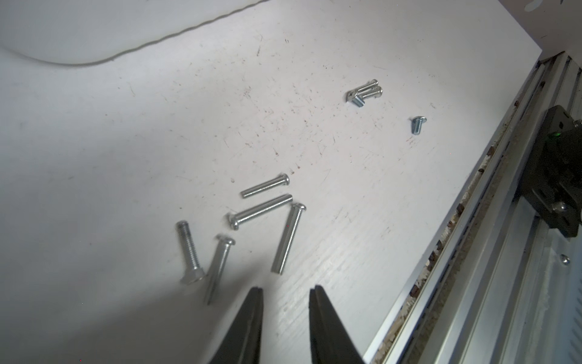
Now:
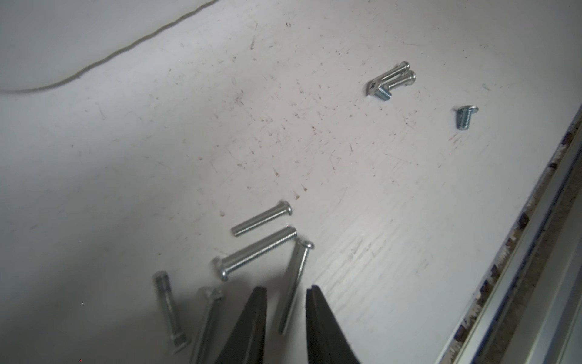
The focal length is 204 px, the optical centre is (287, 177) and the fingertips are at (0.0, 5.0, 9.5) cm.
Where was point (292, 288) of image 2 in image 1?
[289, 239]
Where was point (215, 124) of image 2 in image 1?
[227, 110]
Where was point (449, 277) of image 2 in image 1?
[406, 243]
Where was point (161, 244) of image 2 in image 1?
[182, 200]
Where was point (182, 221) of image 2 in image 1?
[200, 184]
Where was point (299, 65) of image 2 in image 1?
[295, 73]
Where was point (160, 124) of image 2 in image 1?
[182, 105]
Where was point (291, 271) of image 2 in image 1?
[287, 227]
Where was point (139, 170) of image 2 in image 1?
[164, 140]
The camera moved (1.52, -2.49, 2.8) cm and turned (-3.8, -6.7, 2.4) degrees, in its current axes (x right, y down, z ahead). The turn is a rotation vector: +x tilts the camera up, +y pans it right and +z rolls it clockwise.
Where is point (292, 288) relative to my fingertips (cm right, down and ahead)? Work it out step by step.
In image 1: (289, 239)
Lens distortion: small
Without the rotation = (289, 239) rotated by (3.8, 6.7, -2.4) degrees = (315, 224)
Parallax in y = 224 - 288 = -64 px
Pixels from centre = 224 - 177 = 47 px
Depth = (focal length * move down - pixels from centre * move ahead) / parallax = (204 * (-2.49) - 47 * 2.8) / (-64) = (-507.96 - 131.6) / (-64) = -639.56 / (-64) = 10.0 cm
Right of the camera ≈ 0.3 cm
Down from the camera ≈ 5.0 cm
Offset = (right, down, depth) - fingertips = (0.3, 5.0, 10.0) - (0.0, 5.0, 9.5) = (0.3, 0.0, 0.5) cm
Between the fingers? yes
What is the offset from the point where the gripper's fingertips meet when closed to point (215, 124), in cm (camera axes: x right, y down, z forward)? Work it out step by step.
In image 1: (227, 110)
Lens distortion: small
Without the rotation = (227, 110) rotated by (3.8, 6.7, -2.4) degrees = (248, 99)
Parallax in x = 248 - 215 = 33 px
Pixels from centre = 248 - 287 = -39 px
Depth = (focal length * move right - pixels from centre * move ahead) / parallax = (204 * 1.52 - (-39) * 2.8) / 33 = (310.08 - (-109.2)) / 33 = 419.28 / 33 = 12.7 cm
Right of the camera ≈ -4.5 cm
Down from the camera ≈ -3.1 cm
Offset = (right, down, depth) - fingertips = (-4.5, -3.1, 12.7) - (0.0, 5.0, 9.5) = (-4.5, -8.1, 3.2) cm
Between the fingers? no
